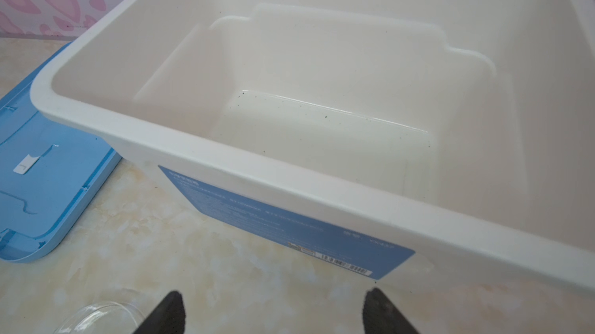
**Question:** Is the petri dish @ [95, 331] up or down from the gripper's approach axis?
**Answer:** down

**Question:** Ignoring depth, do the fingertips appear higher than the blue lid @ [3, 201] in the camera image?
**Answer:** nope

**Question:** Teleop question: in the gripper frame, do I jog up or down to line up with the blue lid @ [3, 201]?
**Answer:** down

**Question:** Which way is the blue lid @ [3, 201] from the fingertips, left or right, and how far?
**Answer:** 324 mm left

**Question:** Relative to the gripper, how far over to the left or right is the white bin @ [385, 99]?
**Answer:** 141 mm right

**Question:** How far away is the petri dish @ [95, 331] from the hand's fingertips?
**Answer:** 244 mm

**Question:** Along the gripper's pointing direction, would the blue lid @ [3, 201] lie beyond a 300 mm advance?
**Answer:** nope

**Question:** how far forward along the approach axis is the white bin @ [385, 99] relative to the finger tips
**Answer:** 251 mm

